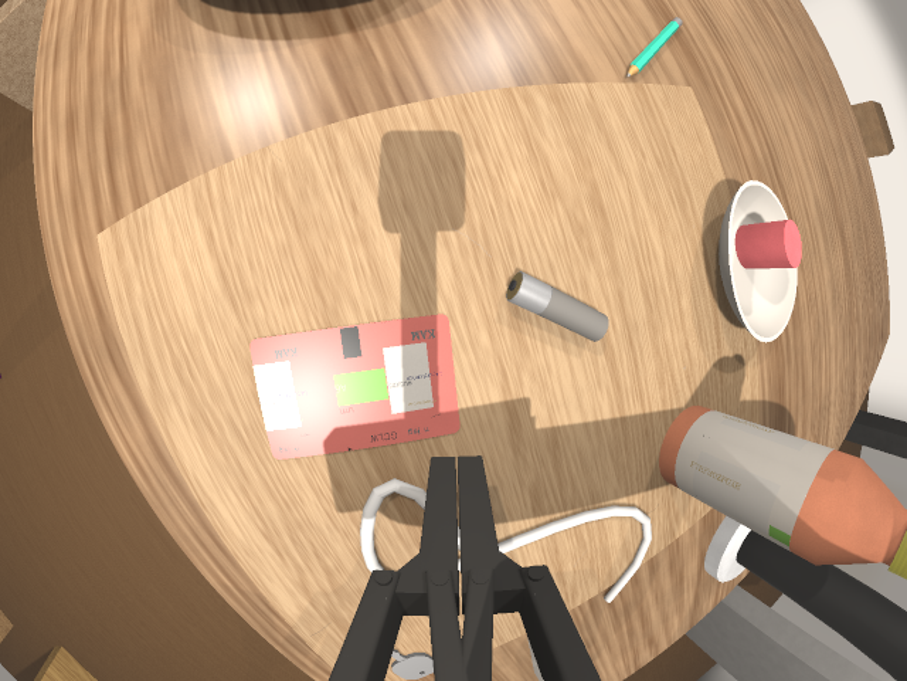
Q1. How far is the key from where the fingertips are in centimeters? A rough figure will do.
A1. 16 centimetres.

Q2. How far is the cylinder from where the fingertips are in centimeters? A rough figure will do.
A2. 23 centimetres.

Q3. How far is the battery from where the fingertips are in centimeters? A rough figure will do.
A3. 8 centimetres.

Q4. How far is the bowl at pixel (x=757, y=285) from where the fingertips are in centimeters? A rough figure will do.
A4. 25 centimetres.

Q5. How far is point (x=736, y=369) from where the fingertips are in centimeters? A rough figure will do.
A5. 22 centimetres.

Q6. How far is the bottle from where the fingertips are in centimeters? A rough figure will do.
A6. 16 centimetres.

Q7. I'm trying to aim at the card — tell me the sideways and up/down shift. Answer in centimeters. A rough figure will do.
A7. Left by 4 centimetres; up by 2 centimetres.

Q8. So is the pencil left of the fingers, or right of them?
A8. Right.

